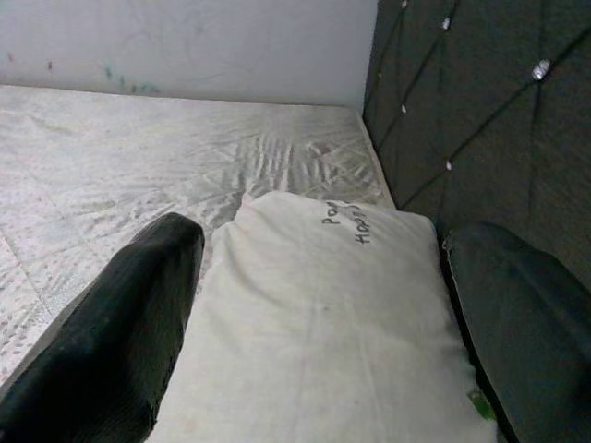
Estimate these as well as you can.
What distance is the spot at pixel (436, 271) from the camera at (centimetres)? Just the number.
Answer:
48
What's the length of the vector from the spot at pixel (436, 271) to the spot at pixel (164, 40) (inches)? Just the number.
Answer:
44
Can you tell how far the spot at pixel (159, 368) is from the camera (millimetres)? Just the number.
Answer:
74
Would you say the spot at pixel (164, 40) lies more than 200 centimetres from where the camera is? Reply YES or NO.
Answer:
NO
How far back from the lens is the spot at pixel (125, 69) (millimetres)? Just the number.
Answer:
1248
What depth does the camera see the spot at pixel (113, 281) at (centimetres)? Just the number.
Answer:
7
